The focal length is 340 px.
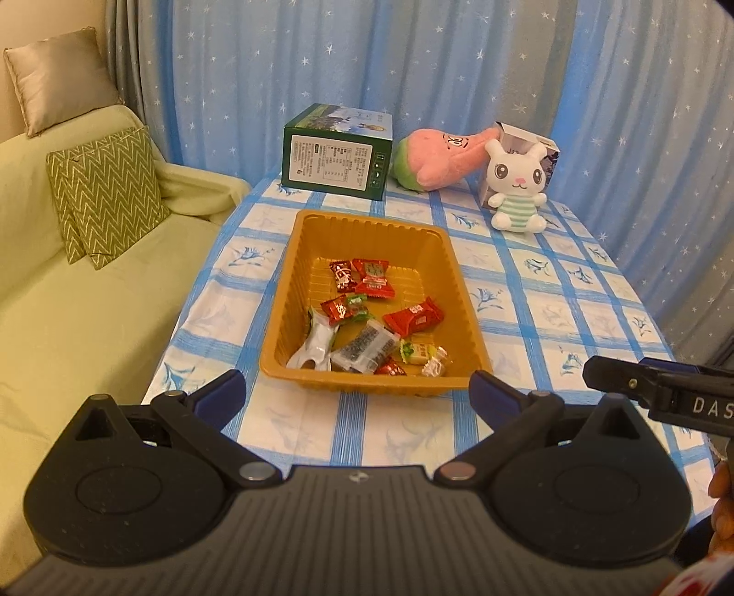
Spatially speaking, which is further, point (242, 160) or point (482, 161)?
point (242, 160)

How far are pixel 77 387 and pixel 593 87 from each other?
151.7 centimetres

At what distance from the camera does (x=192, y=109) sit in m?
1.058

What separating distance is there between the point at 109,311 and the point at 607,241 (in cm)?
147.7

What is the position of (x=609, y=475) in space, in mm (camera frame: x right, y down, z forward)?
(51, 37, 47)

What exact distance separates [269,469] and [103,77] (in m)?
1.516

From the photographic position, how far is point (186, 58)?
919 millimetres

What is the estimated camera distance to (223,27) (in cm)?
83.3

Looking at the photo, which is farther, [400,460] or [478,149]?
[478,149]

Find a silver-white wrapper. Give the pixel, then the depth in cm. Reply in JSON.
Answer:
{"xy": [314, 344], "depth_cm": 34.8}

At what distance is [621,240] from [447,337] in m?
0.853

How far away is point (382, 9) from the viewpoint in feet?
2.332

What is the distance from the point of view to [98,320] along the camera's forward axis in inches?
28.91

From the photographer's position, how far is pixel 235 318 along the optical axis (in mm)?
394

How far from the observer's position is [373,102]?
2.939 feet

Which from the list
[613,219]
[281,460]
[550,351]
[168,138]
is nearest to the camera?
[281,460]

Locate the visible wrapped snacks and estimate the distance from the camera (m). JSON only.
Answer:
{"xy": [368, 350], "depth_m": 0.349}

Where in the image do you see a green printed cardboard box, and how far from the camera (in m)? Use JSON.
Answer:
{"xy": [337, 158], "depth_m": 0.611}

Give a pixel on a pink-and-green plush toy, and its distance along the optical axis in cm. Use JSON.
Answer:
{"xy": [441, 156], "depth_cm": 65.2}

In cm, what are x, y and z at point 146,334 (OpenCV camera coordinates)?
(-54.1, 11.3, 75.2)

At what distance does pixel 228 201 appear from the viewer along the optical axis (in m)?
1.081
